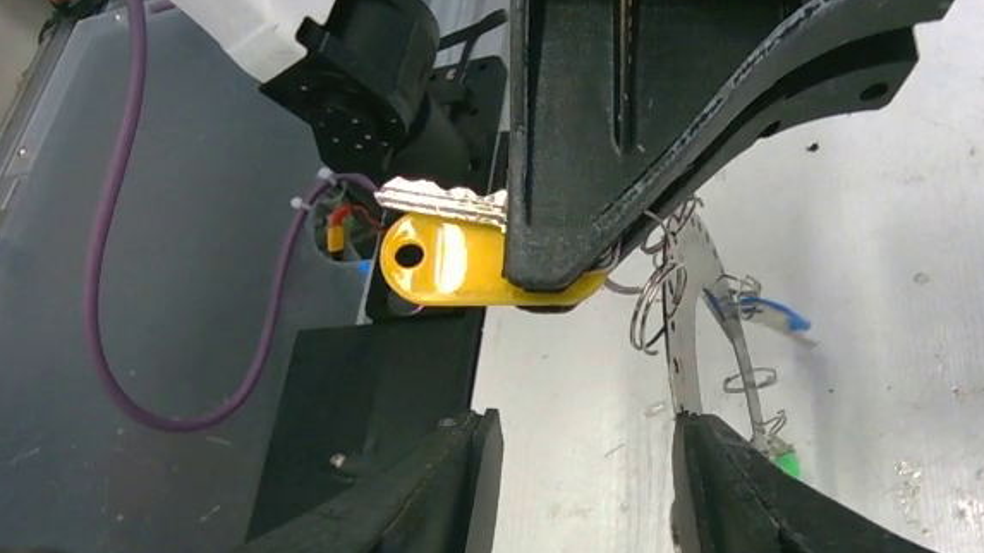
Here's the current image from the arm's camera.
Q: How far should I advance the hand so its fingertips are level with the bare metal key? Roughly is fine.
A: 39 mm.
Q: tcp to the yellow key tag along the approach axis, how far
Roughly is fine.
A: 27 mm.
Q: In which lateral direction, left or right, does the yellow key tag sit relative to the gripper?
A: Left.
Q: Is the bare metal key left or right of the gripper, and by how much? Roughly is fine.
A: 36 mm left.
